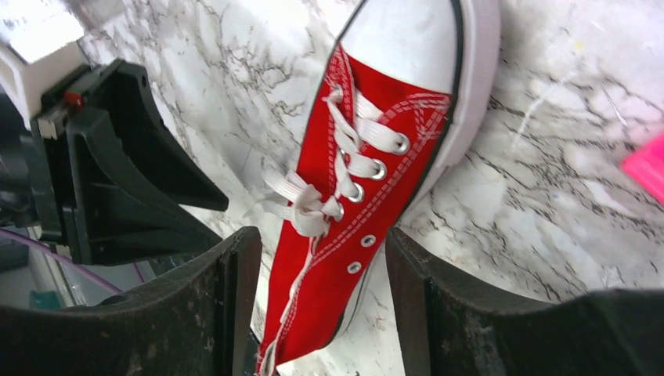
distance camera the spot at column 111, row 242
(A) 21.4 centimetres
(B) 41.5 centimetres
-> (A)
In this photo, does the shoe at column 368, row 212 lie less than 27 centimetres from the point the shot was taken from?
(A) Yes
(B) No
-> (A)
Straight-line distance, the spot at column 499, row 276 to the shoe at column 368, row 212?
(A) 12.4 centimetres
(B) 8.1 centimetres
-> (B)
